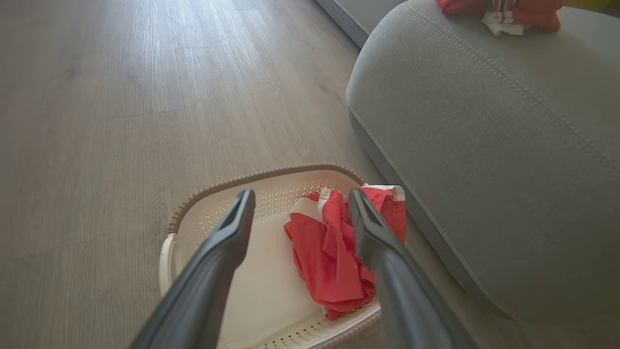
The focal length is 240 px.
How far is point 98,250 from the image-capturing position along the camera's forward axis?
0.401 m

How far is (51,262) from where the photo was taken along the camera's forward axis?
377mm

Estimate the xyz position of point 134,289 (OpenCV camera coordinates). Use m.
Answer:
(-0.282, 0.200, 0.375)

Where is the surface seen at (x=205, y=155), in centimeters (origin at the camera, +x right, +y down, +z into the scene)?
(-24.0, -2.7, 55.2)

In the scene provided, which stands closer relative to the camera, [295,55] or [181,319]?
[181,319]

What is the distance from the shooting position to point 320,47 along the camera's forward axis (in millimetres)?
948

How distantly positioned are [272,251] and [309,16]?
1.115 meters

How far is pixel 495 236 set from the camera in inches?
12.63

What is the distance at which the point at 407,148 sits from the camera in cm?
42.7

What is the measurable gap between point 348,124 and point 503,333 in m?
0.577

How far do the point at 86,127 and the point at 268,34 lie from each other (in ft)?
2.288

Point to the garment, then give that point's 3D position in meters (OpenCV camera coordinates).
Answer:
[333, 251], at (0.039, 0.127, 0.354)

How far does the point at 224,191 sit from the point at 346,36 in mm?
969

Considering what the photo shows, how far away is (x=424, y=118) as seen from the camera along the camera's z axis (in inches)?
15.15

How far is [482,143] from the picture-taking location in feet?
1.037

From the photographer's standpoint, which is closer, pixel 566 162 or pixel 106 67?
pixel 566 162

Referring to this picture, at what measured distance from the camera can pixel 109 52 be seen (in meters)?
0.732

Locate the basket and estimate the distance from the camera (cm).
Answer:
(218, 193), 34.0 cm

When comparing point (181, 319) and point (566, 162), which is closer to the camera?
point (181, 319)
